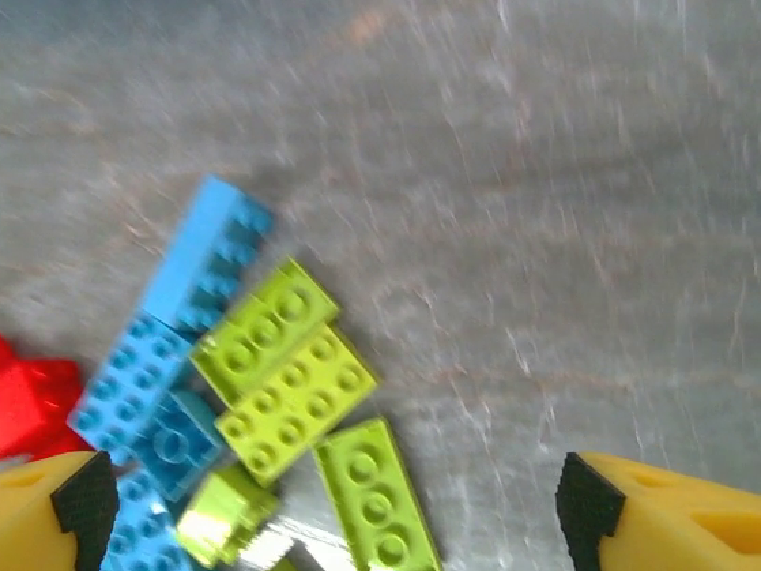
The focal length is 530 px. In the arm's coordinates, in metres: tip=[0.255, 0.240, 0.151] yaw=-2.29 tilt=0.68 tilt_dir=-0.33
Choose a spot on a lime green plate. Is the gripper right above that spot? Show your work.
Lime green plate: pixel (379, 506)
Where the gripper would land: (429, 412)
Offset right in the picture: about -0.019 m
Offset up in the picture: about -0.036 m
Picture right, in the arm's axes = (cos(yaw), sin(yaw)) = (cos(-2.29), sin(-2.29)) = (-0.659, -0.752)
Picture up, in the arm's axes = (-sin(yaw), cos(yaw)) = (0.752, -0.659)
Move = offset right * picture right + offset up * picture up = -0.019 * (-0.659, -0.752) + (-0.036) * (0.752, -0.659) = (-0.015, 0.038) m
New position = tip + move = (0.255, 0.240) + (-0.015, 0.038) = (0.240, 0.278) m
Distance to move = sqrt((-0.015)^2 + 0.038^2) = 0.041 m
Lined up (within 0.02 m)? 0.041 >= 0.02, so no
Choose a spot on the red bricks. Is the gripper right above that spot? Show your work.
Red bricks: pixel (8, 397)
Where the gripper would land: (429, 412)
Offset right in the picture: about -0.181 m
Offset up in the picture: about 0.005 m
Picture right, in the arm's axes = (cos(yaw), sin(yaw)) = (cos(-2.29), sin(-2.29)) = (-0.659, -0.752)
Picture up, in the arm's axes = (-sin(yaw), cos(yaw)) = (0.752, -0.659)
Move = offset right * picture right + offset up * picture up = -0.181 * (-0.659, -0.752) + 0.005 * (0.752, -0.659) = (0.123, 0.133) m
New position = tip + move = (0.255, 0.240) + (0.123, 0.133) = (0.378, 0.373) m
Distance to move = sqrt(0.123^2 + 0.133^2) = 0.181 m
Lined up (within 0.02 m)? 0.181 >= 0.02, so no
